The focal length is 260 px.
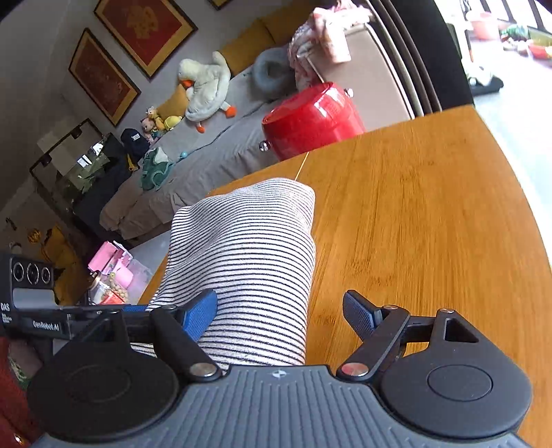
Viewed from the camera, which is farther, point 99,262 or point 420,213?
point 99,262

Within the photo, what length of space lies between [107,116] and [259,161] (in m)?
2.385

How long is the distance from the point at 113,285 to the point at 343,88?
102.3 cm

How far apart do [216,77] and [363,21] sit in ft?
3.841

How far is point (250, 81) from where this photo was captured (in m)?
1.388

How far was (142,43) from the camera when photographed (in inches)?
58.33

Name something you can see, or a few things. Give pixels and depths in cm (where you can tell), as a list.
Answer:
- grey sofa (206,151)
- red round container (310,120): 56.1 cm

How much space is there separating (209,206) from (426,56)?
1272 mm

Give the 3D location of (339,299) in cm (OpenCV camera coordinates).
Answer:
(4.5, 4.9, 18.6)

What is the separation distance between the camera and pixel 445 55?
0.827 m

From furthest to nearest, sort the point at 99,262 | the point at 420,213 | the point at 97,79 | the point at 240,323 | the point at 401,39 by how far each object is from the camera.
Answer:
1. the point at 97,79
2. the point at 99,262
3. the point at 401,39
4. the point at 420,213
5. the point at 240,323

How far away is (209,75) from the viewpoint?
1.514m

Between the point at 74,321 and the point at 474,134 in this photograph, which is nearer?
the point at 74,321

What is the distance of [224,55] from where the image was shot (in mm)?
1415

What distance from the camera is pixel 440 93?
0.972 m

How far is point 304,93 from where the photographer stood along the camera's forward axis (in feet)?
2.088

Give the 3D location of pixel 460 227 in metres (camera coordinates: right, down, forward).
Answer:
(0.137, -0.005, 0.159)

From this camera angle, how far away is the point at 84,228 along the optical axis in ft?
7.172
